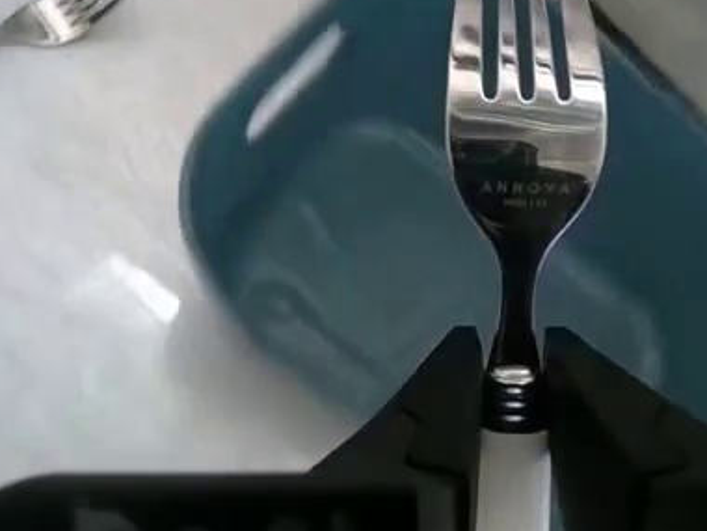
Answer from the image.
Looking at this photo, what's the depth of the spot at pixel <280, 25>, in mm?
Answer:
322mm
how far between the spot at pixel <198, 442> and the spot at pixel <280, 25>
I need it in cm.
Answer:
20.9cm
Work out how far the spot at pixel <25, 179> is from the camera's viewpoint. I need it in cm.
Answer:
26.6cm
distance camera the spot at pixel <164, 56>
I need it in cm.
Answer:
29.9cm
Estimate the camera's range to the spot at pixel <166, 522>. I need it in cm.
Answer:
3.7cm
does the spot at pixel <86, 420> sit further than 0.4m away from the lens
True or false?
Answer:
false
